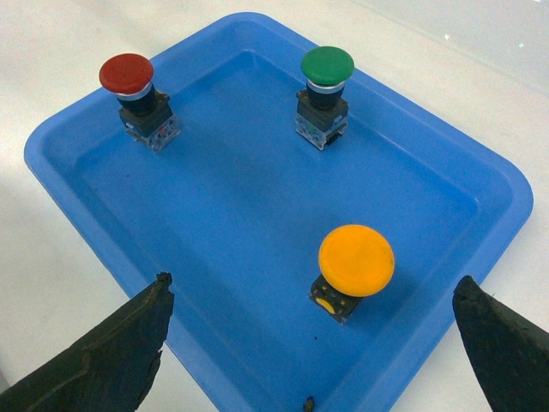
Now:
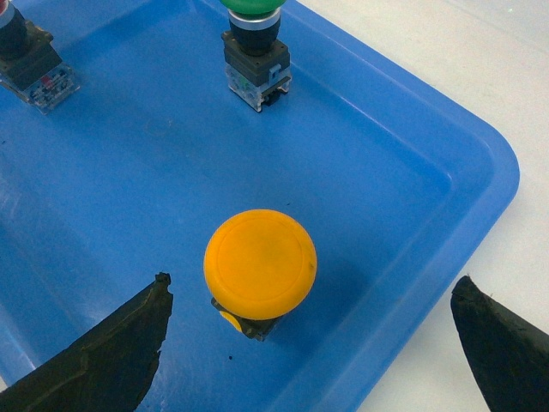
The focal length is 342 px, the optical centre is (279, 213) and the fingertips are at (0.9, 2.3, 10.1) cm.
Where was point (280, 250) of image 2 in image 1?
[370, 251]
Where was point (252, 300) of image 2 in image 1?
[355, 283]
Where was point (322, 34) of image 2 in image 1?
[370, 90]
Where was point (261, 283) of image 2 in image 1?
[360, 273]
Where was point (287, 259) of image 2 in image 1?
[376, 257]
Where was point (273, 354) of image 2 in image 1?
[347, 336]
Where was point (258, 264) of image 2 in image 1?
[356, 260]
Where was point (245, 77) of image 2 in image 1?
[314, 125]
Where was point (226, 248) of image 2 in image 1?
[335, 250]
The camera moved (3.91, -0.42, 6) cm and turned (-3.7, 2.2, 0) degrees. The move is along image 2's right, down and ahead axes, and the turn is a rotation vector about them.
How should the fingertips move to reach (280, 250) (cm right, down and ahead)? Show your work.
Same point in image 1: (370, 251)
Lens distortion: small
Without the rotation = (370, 251) rotated by (3.7, -2.2, 0) degrees = (356, 229)
Shift in x = 356 − 280 = 76 px
Pixels from centre = 356 − 279 = 77 px
Depth = (focal length × move right − pixels from centre × move ahead) / shift = (342 × 3.91 − 77 × 6) / 76 = (1337.22 − 462) / 76 = 875.22 / 76 = 11.5 cm
Right of the camera = (x − centre x) × depth / focal length = (280 − 279) × 11.5 / 342 = 0.0 cm
Down from the camera = (y − centre y) × depth / focal length = (250 − 213) × 11.5 / 342 = 1.2 cm
From the fingertips = (right, down, depth) − fingertips = (0.0, 1.2, 11.5) − (0.9, 2.3, 10.1) = (-0.9, -1.1, 1.4) cm
Is that point where the fingertips would close? no
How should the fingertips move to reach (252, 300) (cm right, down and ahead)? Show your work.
Same point in image 1: (355, 283)
Lens distortion: small
Without the rotation = (355, 283) rotated by (3.7, -2.2, 0) degrees = (341, 260)
Shift in x = 341 − 252 = 89 px
Pixels from centre = 341 − 279 = 62 px
Depth = (focal length × move right − pixels from centre × move ahead) / shift = (342 × 3.91 − 62 × 6) / 89 = (1337.22 − 372) / 89 = 965.22 / 89 = 10.8 cm
Right of the camera = (x − centre x) × depth / focal length = (252 − 279) × 10.8 / 342 = -0.9 cm
Down from the camera = (y − centre y) × depth / focal length = (300 − 213) × 10.8 / 342 = 2.7 cm
From the fingertips = (right, down, depth) − fingertips = (-0.9, 2.7, 10.8) − (0.9, 2.3, 10.1) = (-1.8, 0.4, 0.7) cm
Is that point where the fingertips would close? yes
